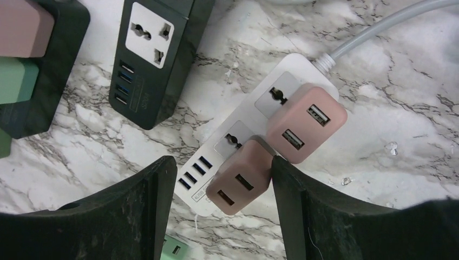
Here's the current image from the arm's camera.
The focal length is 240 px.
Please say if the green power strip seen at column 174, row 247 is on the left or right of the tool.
left

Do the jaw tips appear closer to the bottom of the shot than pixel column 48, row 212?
no

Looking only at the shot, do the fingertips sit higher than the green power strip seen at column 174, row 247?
yes

